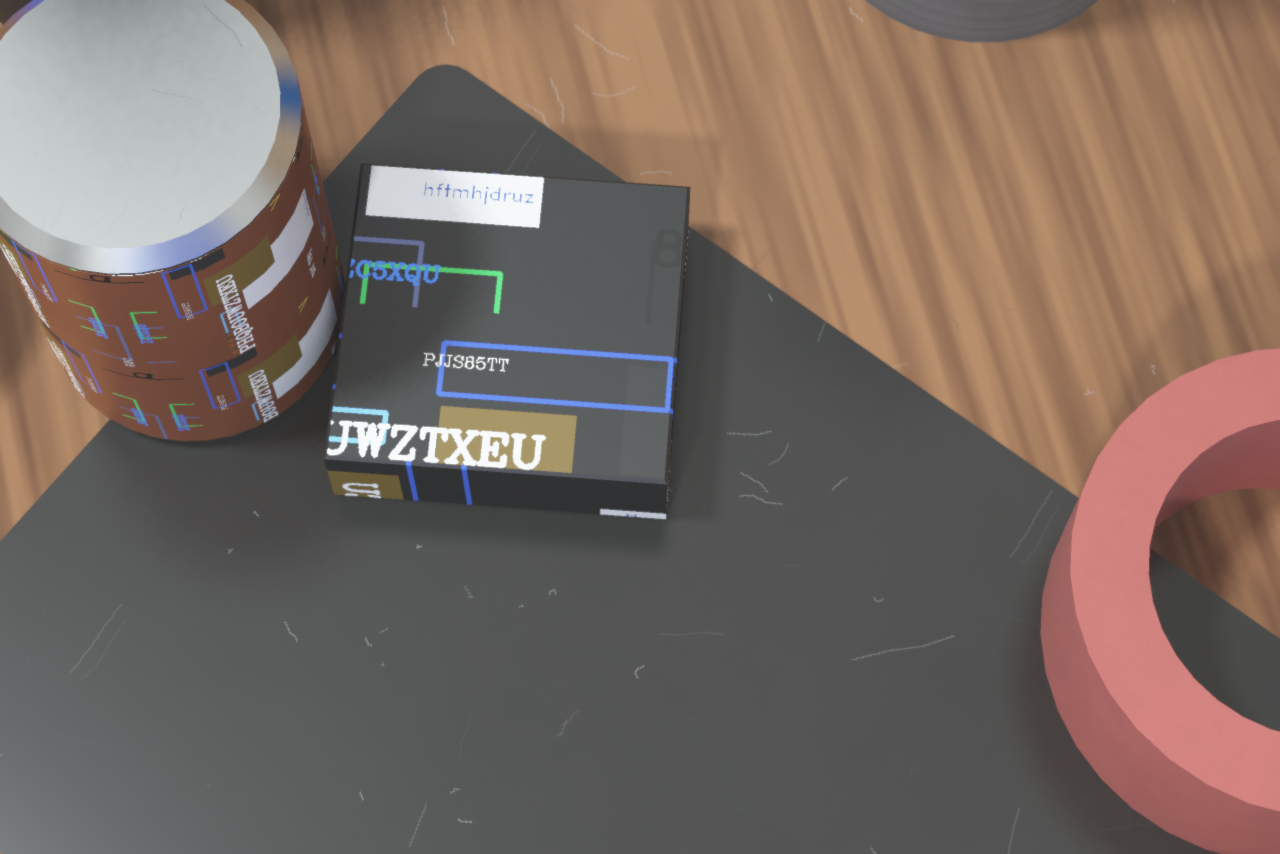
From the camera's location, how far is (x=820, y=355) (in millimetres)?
693

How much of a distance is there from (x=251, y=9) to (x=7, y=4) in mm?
126

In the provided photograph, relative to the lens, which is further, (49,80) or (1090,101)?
(1090,101)

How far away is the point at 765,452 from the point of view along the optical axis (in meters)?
0.68

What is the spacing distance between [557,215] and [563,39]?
69mm

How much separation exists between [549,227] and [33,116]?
0.450 feet

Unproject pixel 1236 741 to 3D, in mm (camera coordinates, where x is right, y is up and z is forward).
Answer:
(131, -69, 609)

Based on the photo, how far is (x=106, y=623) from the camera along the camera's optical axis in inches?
26.28

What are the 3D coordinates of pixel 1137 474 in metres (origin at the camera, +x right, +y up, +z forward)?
(0.114, -0.011, 0.631)

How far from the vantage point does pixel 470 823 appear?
650mm

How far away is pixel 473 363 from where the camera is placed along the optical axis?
66.3 centimetres

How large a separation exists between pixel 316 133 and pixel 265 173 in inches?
5.02

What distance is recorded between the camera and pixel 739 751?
0.66 m

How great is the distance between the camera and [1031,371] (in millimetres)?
692

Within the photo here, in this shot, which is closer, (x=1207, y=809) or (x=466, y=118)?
(x=1207, y=809)

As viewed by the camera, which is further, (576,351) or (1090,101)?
(1090,101)

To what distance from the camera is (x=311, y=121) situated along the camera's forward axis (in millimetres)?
716
